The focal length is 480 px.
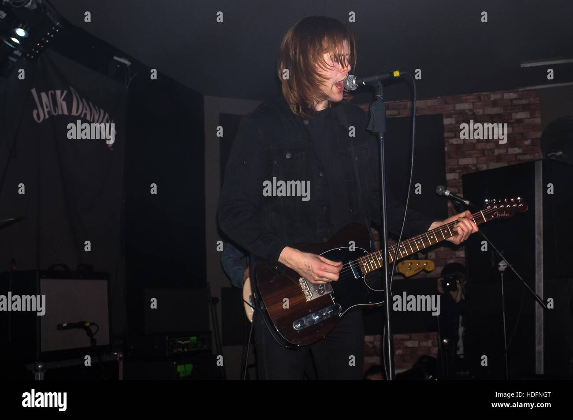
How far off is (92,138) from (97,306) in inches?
65.4

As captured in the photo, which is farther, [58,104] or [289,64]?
[58,104]

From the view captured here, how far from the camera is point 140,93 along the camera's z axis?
525cm

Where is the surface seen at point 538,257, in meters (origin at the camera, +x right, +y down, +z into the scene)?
(2.26, 0.42, 4.32)

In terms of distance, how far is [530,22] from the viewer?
15.8 ft

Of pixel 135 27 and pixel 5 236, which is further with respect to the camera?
pixel 135 27

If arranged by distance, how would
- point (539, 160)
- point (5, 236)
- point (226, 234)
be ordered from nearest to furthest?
point (226, 234) → point (5, 236) → point (539, 160)

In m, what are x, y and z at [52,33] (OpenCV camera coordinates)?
(-1.74, -1.31, 3.59)

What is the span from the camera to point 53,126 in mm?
4156

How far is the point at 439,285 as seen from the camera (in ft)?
19.6

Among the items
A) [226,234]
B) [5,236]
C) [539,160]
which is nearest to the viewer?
[226,234]

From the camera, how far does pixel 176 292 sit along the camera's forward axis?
514cm

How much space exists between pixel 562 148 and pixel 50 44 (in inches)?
229

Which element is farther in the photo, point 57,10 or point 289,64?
point 57,10

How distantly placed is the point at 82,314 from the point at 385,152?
445 centimetres

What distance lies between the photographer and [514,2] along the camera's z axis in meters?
4.47

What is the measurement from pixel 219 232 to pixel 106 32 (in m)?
2.58

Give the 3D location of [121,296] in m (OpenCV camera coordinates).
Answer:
(-1.62, 0.85, 4.74)

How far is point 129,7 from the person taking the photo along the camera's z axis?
4.31 meters

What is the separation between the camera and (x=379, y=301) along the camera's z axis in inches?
76.4

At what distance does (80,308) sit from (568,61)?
5.83 meters

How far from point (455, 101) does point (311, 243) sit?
5464 millimetres

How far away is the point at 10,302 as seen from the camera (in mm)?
3229
